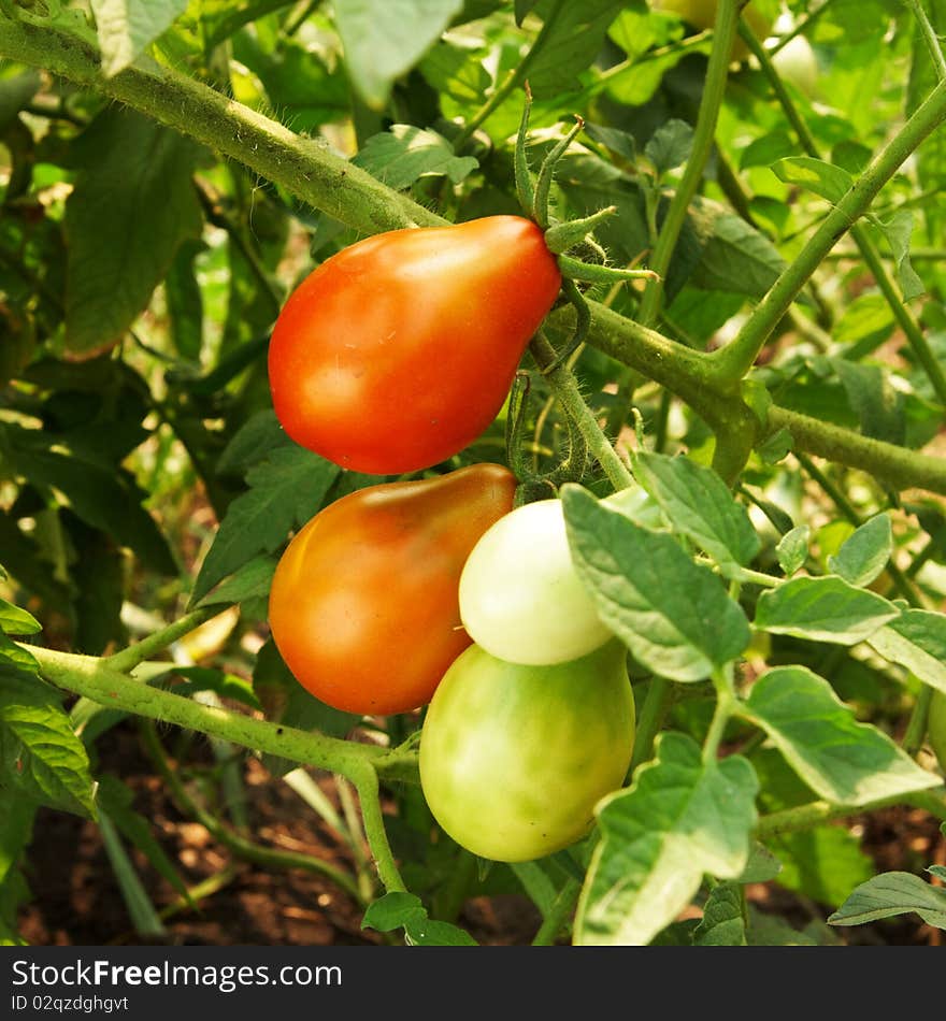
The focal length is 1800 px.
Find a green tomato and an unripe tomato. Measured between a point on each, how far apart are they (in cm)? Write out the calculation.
Green tomato: pixel (526, 749), depth: about 31.7 cm
Unripe tomato: pixel (409, 341), depth: about 33.7 cm
Offset in the image plane: about 7.7 cm
Depth offset = 33.7 - 31.7 = 2.0 cm
Straight-line distance = sqrt(offset in the image plane^2 + depth offset^2) = sqrt(7.7^2 + 2.0^2) = 8.0 cm
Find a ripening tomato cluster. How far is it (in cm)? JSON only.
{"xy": [446, 538], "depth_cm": 36.3}
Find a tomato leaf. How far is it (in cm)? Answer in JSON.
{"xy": [124, 224], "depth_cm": 52.8}
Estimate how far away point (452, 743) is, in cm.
32.5
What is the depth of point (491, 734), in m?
0.319
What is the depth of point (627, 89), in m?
0.549
